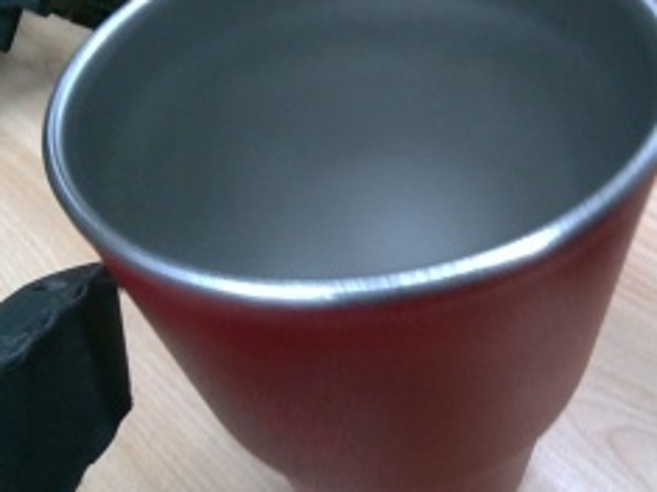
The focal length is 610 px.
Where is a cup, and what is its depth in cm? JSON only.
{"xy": [362, 121], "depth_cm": 14.4}
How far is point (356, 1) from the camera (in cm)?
13.1
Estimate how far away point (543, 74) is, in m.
0.12
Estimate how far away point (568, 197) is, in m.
0.12
